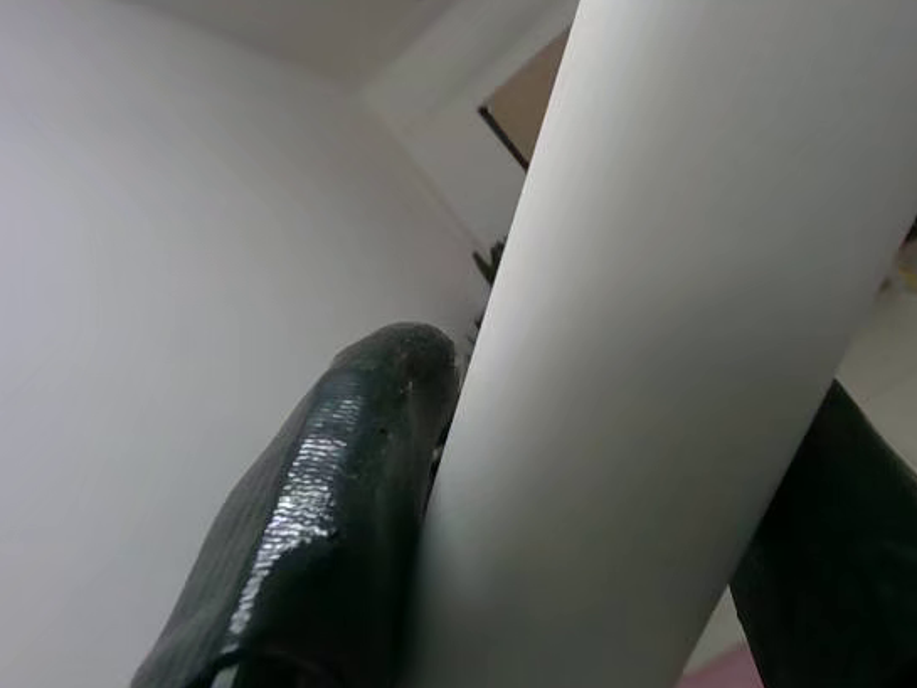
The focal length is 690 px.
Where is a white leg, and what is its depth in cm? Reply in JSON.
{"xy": [695, 266], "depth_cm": 5.7}
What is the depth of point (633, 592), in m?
0.07
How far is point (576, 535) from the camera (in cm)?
6.3
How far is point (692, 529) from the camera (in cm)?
6.3
